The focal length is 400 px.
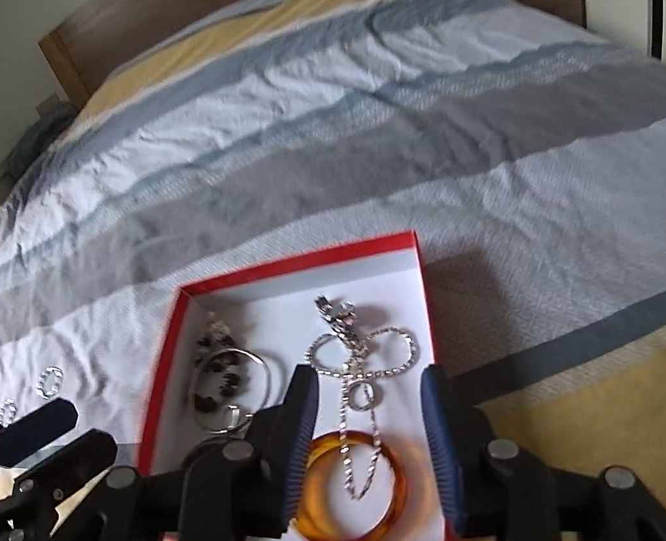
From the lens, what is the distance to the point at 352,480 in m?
0.211

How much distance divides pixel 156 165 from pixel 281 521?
670mm

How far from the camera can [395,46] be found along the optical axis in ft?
2.169

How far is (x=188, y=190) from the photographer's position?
1.663ft

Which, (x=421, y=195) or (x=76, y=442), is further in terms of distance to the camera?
(x=421, y=195)

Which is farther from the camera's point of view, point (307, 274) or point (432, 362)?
point (307, 274)

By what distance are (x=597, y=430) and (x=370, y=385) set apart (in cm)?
14.4

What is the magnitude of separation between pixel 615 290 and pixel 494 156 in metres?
0.180

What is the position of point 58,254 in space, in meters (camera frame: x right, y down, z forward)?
(-0.479, -0.027, 0.571)

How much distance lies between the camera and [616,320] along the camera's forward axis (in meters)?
0.204

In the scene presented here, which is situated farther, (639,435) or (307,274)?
(307,274)

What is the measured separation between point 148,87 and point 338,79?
2.932 ft

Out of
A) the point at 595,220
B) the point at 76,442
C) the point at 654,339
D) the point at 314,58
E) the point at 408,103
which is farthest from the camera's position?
the point at 314,58

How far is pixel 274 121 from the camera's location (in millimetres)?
565

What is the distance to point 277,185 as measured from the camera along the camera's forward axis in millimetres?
432

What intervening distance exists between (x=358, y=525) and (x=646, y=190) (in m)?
0.335

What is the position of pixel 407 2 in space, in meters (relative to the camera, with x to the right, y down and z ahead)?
(0.184, -0.726, 0.887)

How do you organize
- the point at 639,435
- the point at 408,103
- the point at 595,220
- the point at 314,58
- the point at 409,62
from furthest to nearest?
the point at 314,58
the point at 409,62
the point at 408,103
the point at 595,220
the point at 639,435

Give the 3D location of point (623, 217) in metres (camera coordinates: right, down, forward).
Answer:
(0.225, -0.042, 0.248)

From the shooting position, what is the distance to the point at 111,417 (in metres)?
0.299

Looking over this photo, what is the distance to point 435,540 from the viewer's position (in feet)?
0.559

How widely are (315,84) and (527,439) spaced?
1.985 ft

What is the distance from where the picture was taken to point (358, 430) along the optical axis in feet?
0.759
